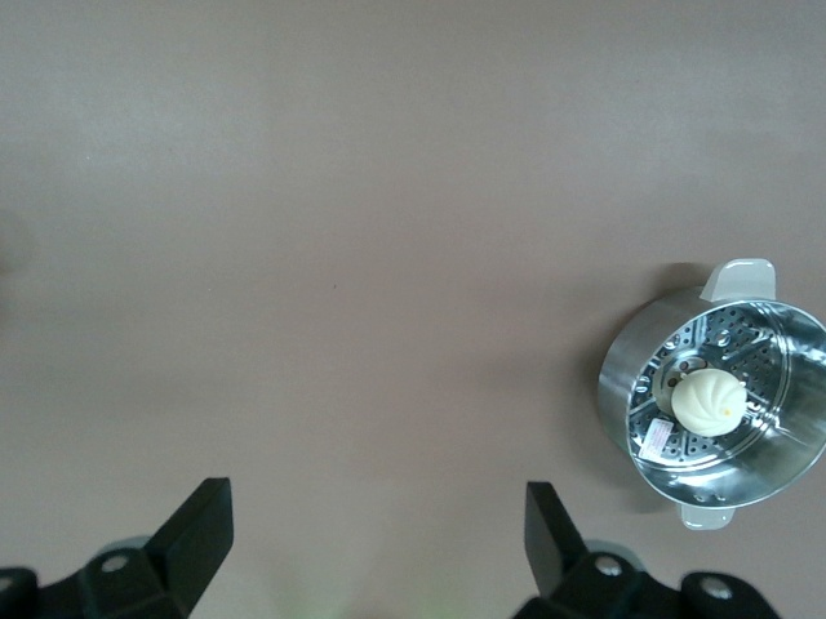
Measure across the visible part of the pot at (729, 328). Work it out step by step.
Physical span ≈ 25.4 cm
Edge pixels: (653, 302), (795, 479)
Apparent span = sqrt((795 - 653)^2 + (479 - 302)^2) = 227 px
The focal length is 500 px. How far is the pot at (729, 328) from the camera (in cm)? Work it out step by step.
Distance from the camera = focal length * physical span / apparent span = 500 * 25.4 / 227 = 55.9 cm
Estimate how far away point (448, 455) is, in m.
0.60
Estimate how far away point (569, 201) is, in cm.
53.6
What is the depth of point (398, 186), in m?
0.52
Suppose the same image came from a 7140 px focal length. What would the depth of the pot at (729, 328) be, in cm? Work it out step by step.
Distance from the camera = focal length * physical span / apparent span = 7140 * 25.4 / 227 = 798.9 cm
